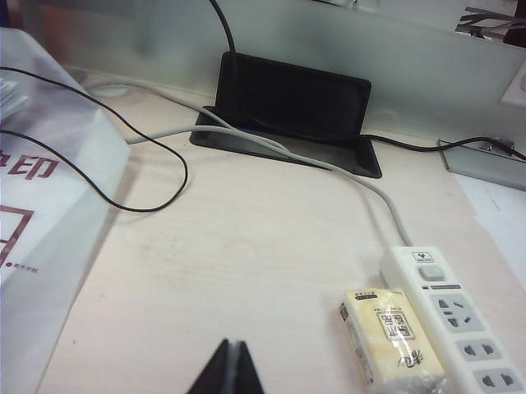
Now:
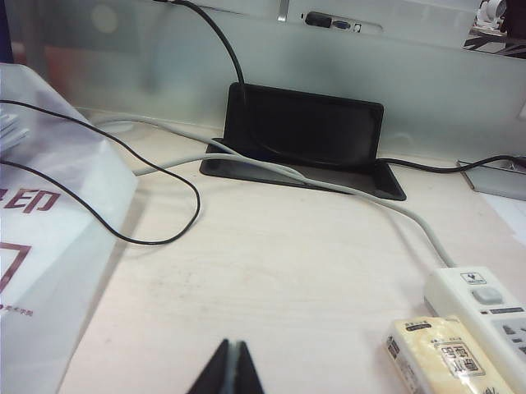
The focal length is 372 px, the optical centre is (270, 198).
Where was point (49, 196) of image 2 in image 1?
[49, 163]
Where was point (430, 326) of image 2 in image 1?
[376, 296]
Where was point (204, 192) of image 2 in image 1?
[192, 163]
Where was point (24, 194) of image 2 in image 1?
[25, 161]
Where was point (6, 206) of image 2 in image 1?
[9, 172]
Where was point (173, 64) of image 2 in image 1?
[167, 29]
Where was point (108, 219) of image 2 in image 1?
[102, 187]
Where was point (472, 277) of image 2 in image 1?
[422, 256]
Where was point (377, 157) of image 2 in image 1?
[361, 133]
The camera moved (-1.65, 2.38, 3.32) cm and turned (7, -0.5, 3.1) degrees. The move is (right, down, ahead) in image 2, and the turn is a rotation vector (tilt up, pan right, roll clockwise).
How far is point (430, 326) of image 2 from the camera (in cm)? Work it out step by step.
Same point in image 1: (376, 296)
Lens distortion: small
Without the rotation = (376, 296) rotated by (-7, 0.5, -3.1) degrees = (391, 340)
Shift in x = 391 − 430 = -39 px
Pixels from centre = 391 − 270 = 121 px
Depth = (focal length × move right − pixels from centre × move ahead) ÷ shift = (372 × (-1.65) − 121 × 3.32) ÷ (-39) = (-613.8 − 401.72) ÷ (-39) = -1015.52 ÷ (-39) = 26.0 cm
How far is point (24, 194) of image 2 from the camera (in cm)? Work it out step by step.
Same point in image 1: (25, 161)
Lens distortion: small
Without the rotation = (25, 161) rotated by (-7, 0.5, -3.1) degrees = (30, 220)
Shift in y = 220 − 194 = 26 px
Pixels from centre = 220 − 198 = 22 px
Depth = (focal length × move down − pixels from centre × move ahead) ÷ shift = (372 × 2.38 − 22 × 3.32) ÷ 26 = (885.36 − 73.04) ÷ 26 = 812.32 ÷ 26 = 31.2 cm
